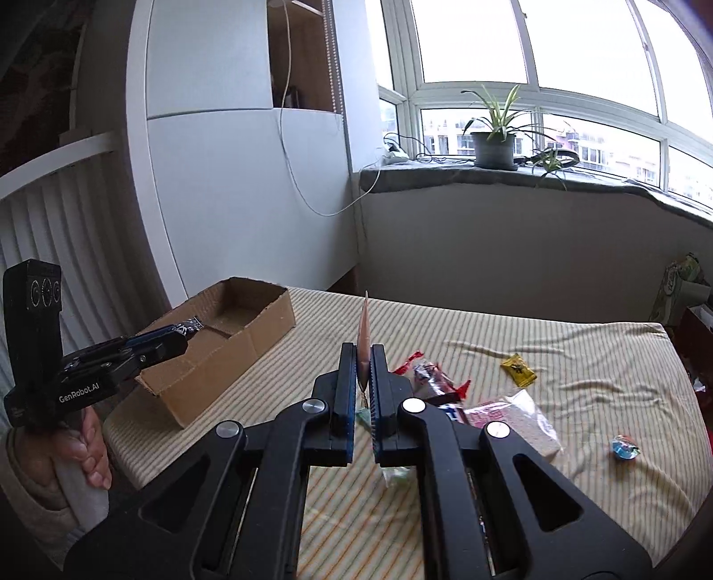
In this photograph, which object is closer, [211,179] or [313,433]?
[313,433]

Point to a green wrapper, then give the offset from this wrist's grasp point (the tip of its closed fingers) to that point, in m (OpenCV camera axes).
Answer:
[395,473], offset (0.030, 0.123, 0.057)

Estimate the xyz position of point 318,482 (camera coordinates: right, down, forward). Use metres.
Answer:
(-0.034, 0.176, 0.193)

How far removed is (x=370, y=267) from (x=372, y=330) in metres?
0.572

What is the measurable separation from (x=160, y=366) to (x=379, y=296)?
763 millimetres

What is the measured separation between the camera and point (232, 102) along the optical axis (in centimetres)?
41.2

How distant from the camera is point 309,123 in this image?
625 mm

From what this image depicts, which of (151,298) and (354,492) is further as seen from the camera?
(151,298)

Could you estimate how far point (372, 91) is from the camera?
2.880 feet

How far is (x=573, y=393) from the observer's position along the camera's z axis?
0.224 m

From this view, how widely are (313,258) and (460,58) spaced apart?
135.8 cm

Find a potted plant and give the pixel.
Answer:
[493, 143]

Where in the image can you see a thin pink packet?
(364, 333)

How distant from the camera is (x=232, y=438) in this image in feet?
0.199

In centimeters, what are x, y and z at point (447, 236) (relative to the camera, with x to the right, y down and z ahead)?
(26.4, -13.3, 76.8)

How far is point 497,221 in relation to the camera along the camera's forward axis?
2.221 ft

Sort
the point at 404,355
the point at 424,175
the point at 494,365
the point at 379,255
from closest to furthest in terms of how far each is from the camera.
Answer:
1. the point at 494,365
2. the point at 404,355
3. the point at 424,175
4. the point at 379,255

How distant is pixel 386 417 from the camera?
0.244 feet

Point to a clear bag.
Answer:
[517,415]

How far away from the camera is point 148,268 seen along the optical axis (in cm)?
38.0

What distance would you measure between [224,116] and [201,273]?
30.0 cm
